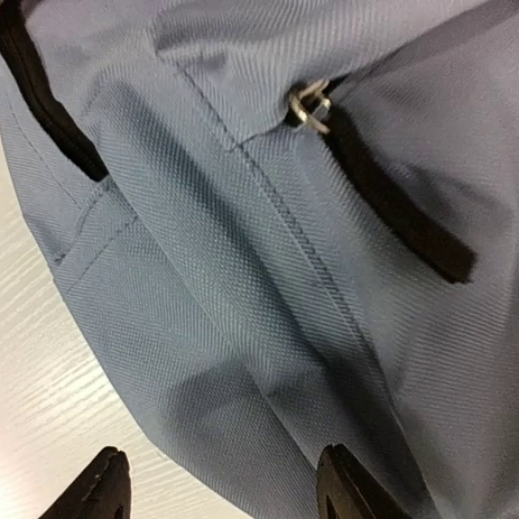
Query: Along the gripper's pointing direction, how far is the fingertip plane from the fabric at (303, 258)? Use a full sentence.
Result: Projected onto the approach axis, the distance from the fingertips to the fabric at (303, 258) comes to 0.035 m.
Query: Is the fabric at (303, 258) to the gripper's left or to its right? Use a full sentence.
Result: Relative to the gripper, the fabric at (303, 258) is on the right.
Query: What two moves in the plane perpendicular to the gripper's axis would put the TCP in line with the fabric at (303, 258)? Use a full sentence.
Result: Aligning the claw with the fabric at (303, 258) in gripper coordinates takes 0.019 m to the right and 0.043 m up.
